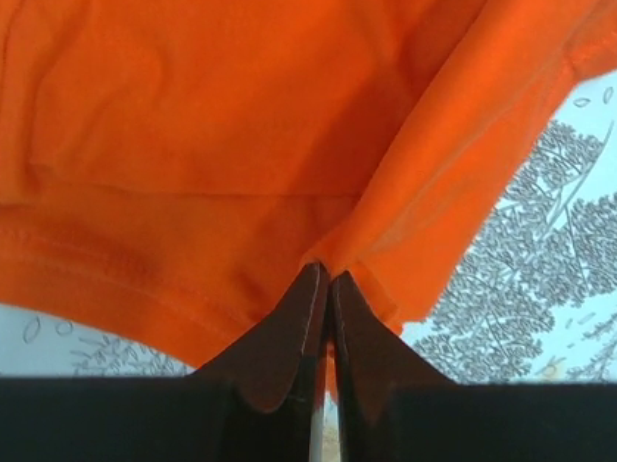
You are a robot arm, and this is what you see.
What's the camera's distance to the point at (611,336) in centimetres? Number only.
29
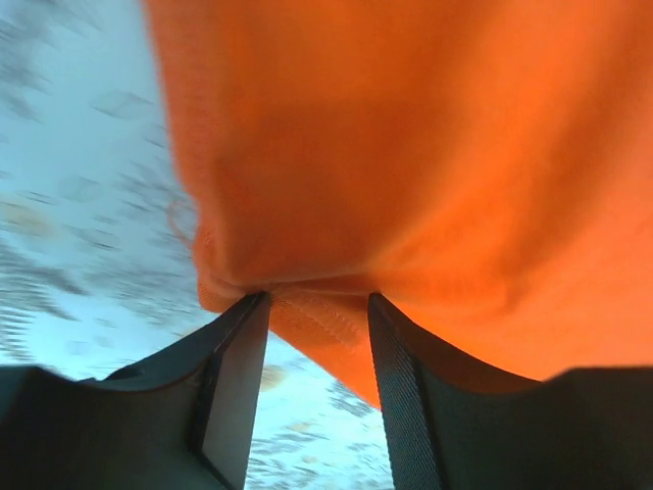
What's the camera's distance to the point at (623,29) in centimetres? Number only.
9
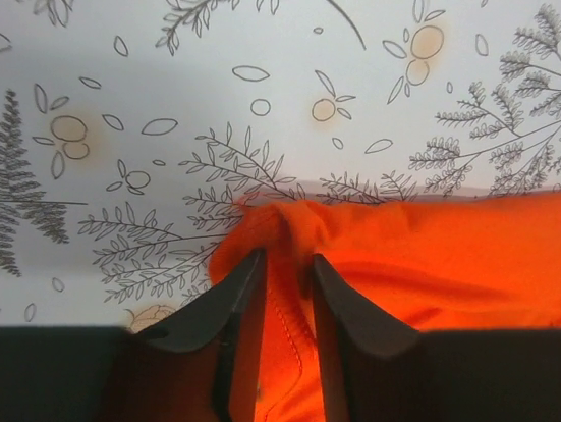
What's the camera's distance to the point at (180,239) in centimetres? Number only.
15
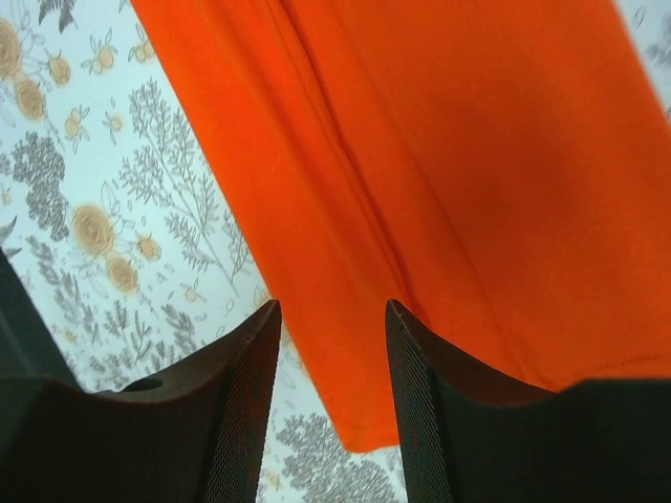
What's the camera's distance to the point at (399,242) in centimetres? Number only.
24
